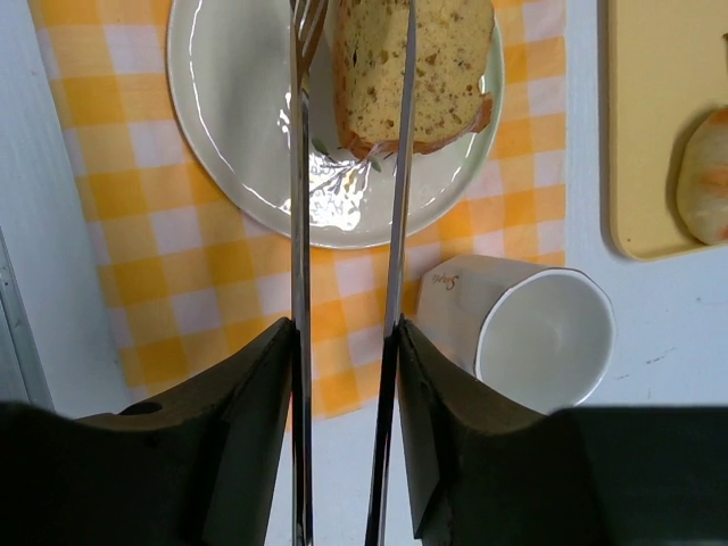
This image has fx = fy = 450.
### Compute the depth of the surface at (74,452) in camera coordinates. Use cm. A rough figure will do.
The surface at (74,452) sits about 4 centimeters away.

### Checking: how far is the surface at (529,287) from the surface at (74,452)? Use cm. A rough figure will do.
Estimated: 24 centimeters.

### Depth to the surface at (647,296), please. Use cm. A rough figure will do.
The camera is 39 centimeters from the surface at (647,296).

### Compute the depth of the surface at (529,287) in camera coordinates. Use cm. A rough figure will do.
The camera is 25 centimeters from the surface at (529,287).

